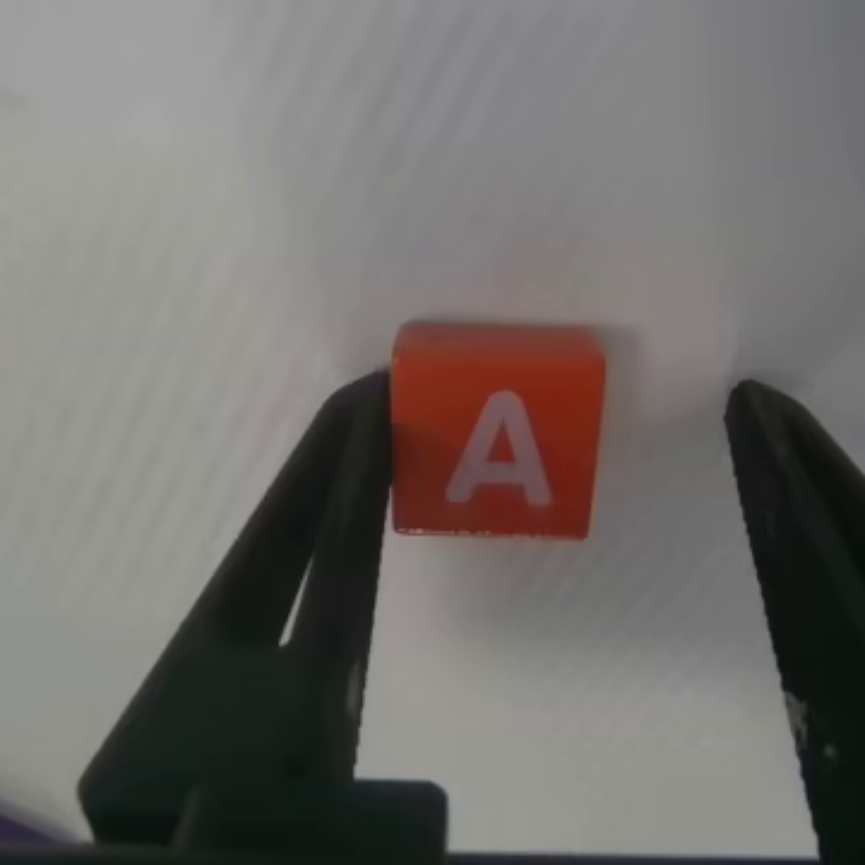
Grasp planning: width of the block at 493,383 (metres)? Leave out the unit.
Answer: 0.030
depth of the block at 493,383
Measure in metres. Leave out the unit.
Answer: 0.110
